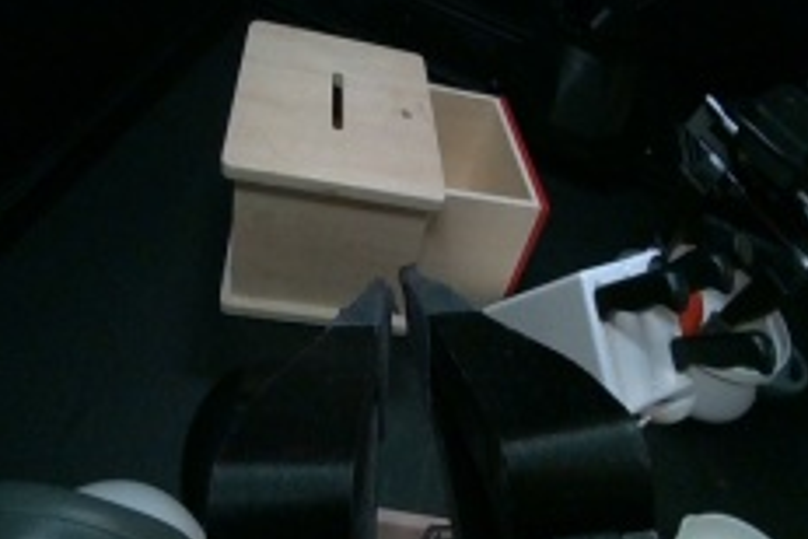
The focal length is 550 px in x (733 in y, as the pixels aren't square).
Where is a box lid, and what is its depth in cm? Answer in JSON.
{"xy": [313, 113], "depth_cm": 36.3}
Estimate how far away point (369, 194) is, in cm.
33.6
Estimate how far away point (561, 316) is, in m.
0.316
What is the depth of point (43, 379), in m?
0.346
